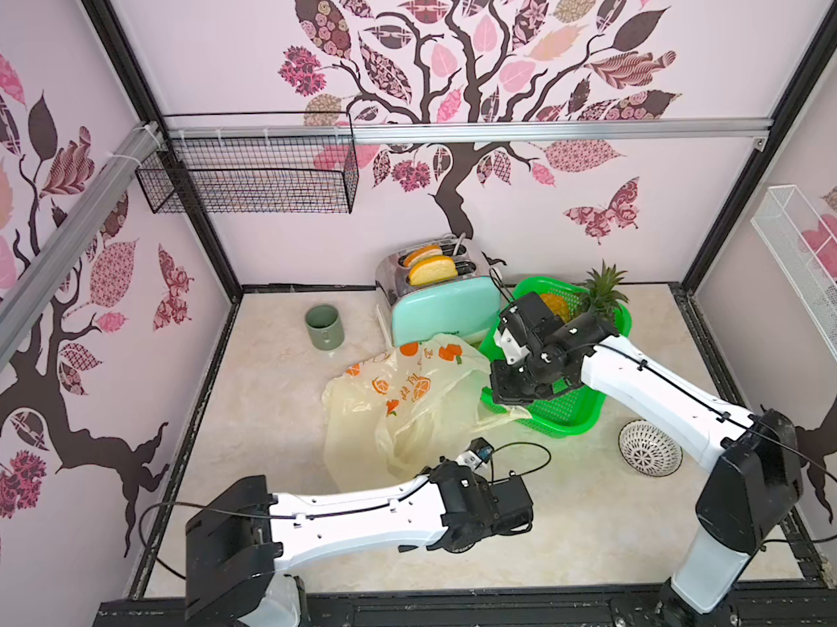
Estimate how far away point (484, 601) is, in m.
0.782
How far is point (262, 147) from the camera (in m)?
0.935
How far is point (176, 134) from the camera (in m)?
0.921
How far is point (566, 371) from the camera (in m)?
0.618
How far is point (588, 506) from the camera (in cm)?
89.1
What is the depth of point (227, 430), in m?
0.981
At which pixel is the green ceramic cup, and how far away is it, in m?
(323, 322), 1.080 m
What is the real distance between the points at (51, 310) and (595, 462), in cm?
94.3
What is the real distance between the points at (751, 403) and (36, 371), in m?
1.316
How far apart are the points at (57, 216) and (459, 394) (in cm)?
68.3
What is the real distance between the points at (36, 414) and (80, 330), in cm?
14.3
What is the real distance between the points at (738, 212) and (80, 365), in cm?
131.2
